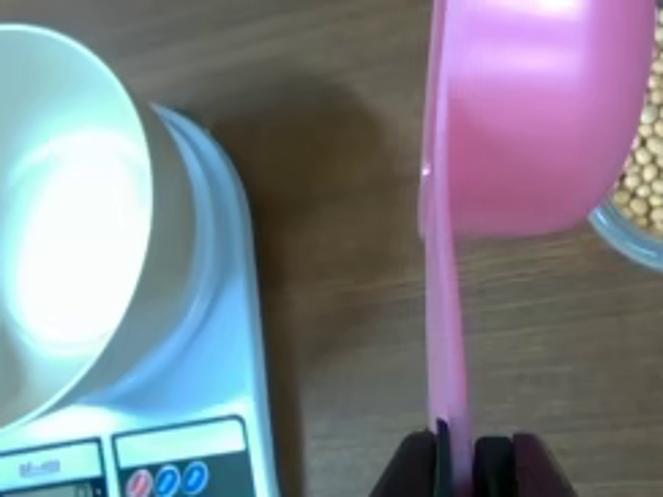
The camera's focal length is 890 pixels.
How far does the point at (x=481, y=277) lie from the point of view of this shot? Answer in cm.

39.3

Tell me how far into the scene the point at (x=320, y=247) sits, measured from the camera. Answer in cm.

42.7

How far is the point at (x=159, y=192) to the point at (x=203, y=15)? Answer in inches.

6.3

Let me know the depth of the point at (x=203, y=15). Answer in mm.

473

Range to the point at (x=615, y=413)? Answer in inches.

14.3

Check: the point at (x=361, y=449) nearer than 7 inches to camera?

no

